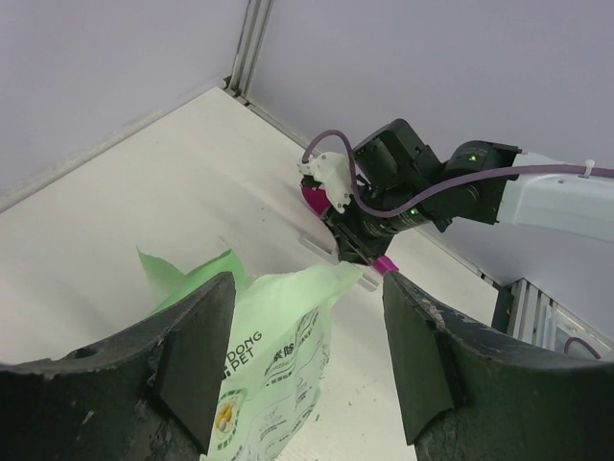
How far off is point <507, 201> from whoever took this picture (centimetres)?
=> roughly 34.5 centimetres
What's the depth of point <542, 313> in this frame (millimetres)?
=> roughly 743 millimetres
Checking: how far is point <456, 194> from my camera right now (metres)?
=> roughly 0.364 metres
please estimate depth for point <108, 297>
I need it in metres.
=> roughly 0.469 metres
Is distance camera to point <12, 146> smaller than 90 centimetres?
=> yes
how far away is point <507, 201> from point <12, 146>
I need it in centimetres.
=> roughly 55.0 centimetres
